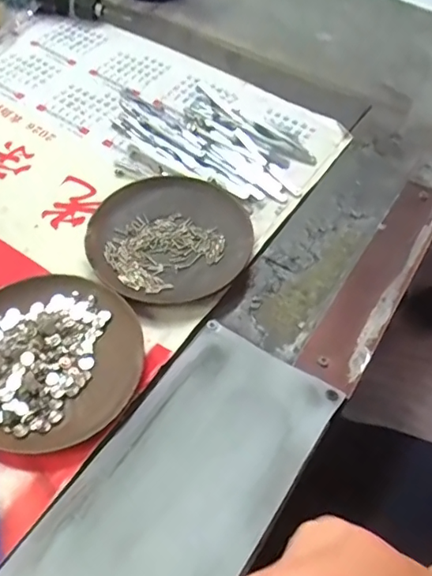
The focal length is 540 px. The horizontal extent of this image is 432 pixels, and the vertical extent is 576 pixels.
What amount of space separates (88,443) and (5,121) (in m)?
0.316

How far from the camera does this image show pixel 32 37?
54.8 centimetres

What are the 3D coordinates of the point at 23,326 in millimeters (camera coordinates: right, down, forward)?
(-122, 24, 337)

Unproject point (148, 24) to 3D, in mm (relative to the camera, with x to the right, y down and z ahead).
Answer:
(-75, -293, 577)

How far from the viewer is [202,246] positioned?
38.9 cm

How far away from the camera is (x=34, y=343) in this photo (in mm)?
323

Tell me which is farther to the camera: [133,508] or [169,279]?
[169,279]

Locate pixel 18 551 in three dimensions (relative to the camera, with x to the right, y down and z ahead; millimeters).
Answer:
(-98, 130, 271)

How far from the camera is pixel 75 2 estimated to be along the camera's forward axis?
1.833ft

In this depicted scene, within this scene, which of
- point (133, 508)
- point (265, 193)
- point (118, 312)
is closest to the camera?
point (133, 508)

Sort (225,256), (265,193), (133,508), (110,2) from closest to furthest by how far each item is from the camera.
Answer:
(133,508)
(225,256)
(265,193)
(110,2)

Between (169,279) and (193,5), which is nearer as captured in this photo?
(169,279)

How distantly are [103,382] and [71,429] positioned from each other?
1.28 inches

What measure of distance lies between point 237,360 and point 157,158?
199mm

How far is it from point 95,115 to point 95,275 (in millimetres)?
195

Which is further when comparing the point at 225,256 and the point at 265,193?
the point at 265,193

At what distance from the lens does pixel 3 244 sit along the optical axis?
389 mm

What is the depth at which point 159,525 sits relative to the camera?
11.04 inches

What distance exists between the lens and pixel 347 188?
0.444 metres

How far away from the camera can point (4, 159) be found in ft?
1.445

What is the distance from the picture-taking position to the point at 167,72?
52.7cm

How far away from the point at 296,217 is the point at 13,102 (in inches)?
11.35

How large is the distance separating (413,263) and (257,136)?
0.166 meters
